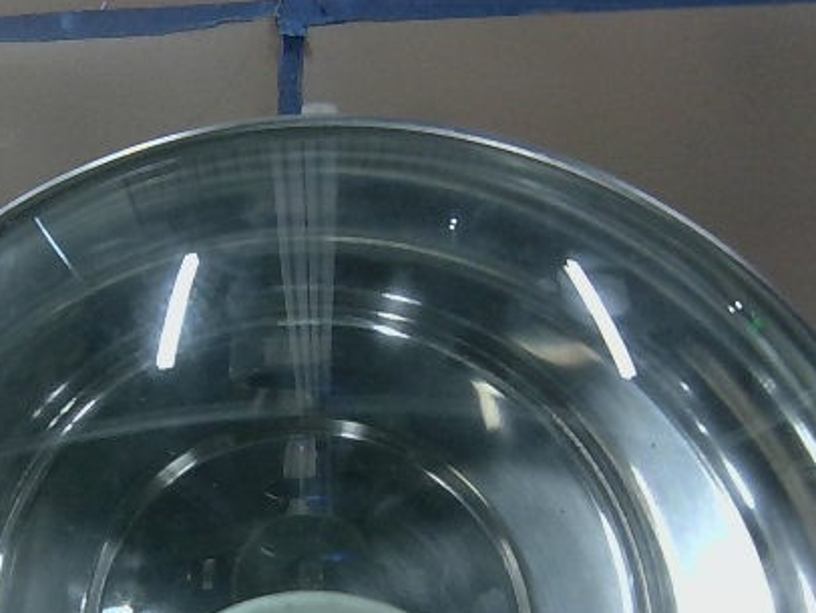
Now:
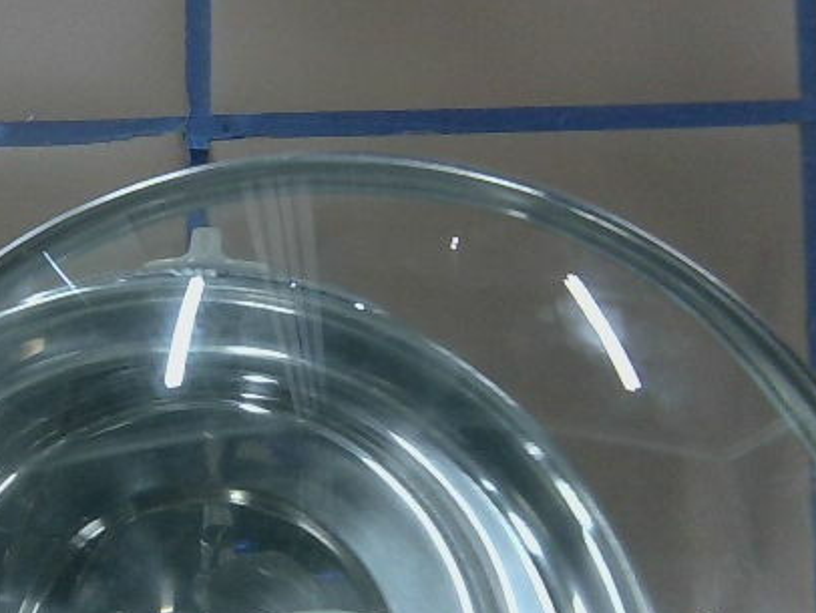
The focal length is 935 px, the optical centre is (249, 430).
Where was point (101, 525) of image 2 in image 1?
[191, 460]
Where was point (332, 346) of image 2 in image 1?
[481, 229]
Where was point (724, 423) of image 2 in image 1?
out of view
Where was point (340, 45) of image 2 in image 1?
out of view
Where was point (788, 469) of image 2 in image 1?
out of view
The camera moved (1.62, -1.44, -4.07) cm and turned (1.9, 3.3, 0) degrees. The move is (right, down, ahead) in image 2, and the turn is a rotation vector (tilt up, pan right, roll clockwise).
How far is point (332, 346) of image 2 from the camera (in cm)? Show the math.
In image 1: (481, 229)
Lens distortion: small
With the camera's turn undone = (481, 229) rotated by (-1.9, -3.3, 0) degrees = (423, 264)
Disparity in x = 423 - 332 = 91 px
Pixels from centre = 423 - 249 = 174 px
Depth = (focal length * move right - pixels from centre * move ahead) / disparity = (935 * 1.62 - 174 * (-4.07)) / 91 = (1514.7 - (-708.18)) / 91 = 2222.88 / 91 = 24.4 cm
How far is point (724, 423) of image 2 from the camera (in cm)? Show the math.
In image 1: out of view, so can't triangulate
Estimated depth ≈ 35.6 cm
